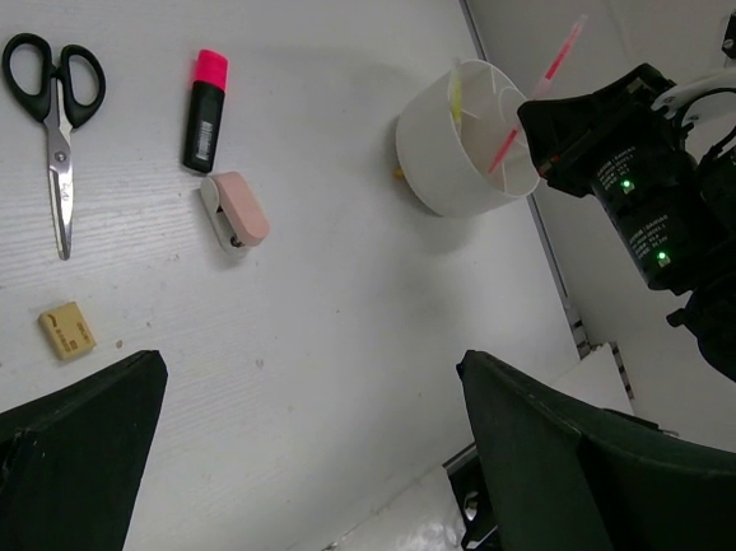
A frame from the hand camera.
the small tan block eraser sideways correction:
left: 16.5 cm
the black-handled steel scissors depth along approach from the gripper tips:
24.1 cm
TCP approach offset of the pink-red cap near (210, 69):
32.8 cm
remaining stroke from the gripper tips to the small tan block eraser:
10.9 cm
